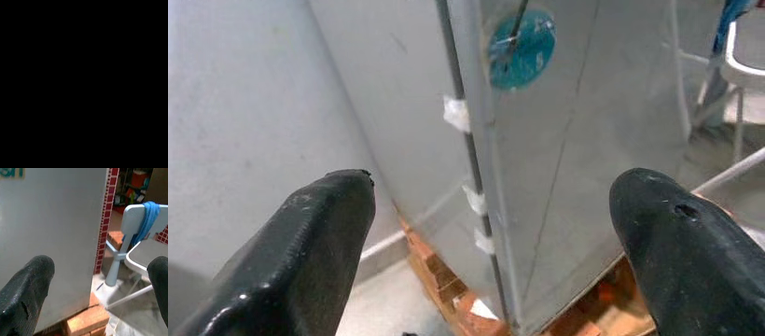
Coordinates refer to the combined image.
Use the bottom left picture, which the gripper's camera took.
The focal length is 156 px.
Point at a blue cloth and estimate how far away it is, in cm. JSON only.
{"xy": [149, 218], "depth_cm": 87.6}
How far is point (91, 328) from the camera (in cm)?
73.2
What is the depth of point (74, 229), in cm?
47.1
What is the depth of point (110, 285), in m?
1.169
